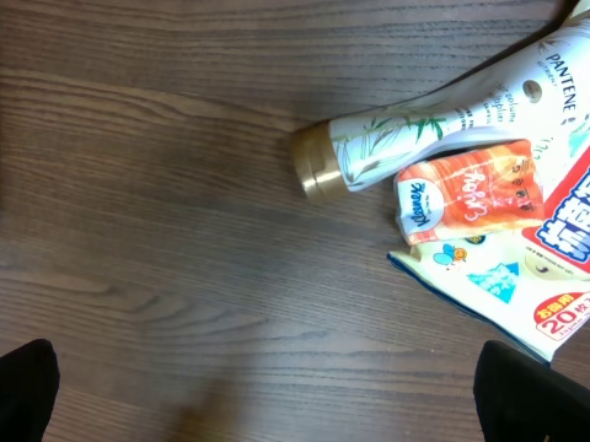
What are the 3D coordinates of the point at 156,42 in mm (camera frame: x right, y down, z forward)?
(-95, -123, 265)

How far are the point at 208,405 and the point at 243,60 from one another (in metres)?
0.293

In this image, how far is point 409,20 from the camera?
0.255m

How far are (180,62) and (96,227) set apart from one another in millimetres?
147

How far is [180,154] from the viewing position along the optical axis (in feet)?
0.944

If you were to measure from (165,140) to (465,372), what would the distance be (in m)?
0.295

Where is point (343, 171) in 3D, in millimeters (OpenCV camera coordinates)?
(28, -29, 235)

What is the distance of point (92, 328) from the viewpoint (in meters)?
0.338

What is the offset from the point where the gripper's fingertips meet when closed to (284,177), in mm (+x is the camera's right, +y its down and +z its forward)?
(2, -65, 194)

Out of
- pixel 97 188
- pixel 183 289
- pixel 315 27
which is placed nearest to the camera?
pixel 315 27

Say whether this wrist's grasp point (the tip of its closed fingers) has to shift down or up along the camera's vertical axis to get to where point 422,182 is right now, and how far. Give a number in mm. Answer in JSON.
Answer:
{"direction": "up", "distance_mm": 57}

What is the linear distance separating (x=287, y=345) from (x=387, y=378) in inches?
3.42

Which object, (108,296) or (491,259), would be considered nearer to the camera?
(491,259)

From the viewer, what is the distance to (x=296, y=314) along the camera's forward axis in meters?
0.322

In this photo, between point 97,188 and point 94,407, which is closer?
point 97,188

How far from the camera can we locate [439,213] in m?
0.248

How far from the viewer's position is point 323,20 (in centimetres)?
25.7

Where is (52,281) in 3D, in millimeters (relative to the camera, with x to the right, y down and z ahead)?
(-210, 53, 327)

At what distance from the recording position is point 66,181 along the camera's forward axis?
0.299 meters

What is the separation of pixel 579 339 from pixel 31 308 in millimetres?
447

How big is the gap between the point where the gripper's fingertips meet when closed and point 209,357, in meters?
0.267

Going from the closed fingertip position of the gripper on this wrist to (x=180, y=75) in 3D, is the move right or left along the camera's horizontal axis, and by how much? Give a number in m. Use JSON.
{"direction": "left", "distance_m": 0.070}

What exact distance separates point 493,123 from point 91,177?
0.273 m

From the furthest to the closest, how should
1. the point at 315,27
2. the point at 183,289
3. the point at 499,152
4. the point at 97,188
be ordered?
the point at 183,289
the point at 97,188
the point at 315,27
the point at 499,152

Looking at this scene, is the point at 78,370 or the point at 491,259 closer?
the point at 491,259

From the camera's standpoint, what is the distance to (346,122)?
248 mm

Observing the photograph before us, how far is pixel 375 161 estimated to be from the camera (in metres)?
0.231
